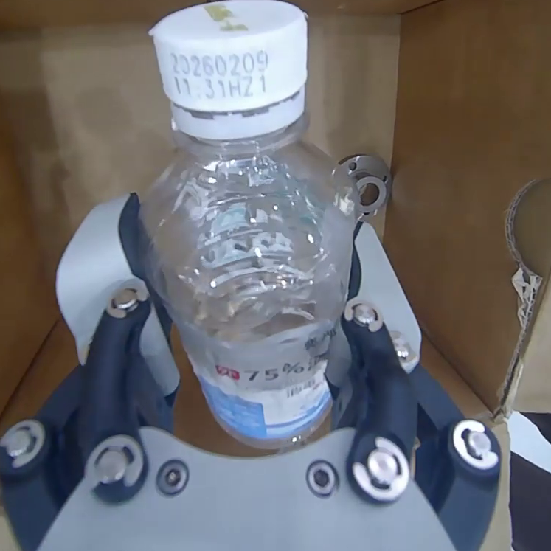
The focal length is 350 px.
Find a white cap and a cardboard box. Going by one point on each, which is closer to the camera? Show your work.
White cap: at (229, 59), depth ≈ 7.6 cm
Cardboard box: at (541, 75), depth ≈ 15.5 cm
Compare the depths: 7.6 < 15.5
Closer to the camera: white cap
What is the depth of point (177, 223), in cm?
9.9
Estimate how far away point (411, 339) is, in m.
0.092
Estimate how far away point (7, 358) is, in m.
0.217
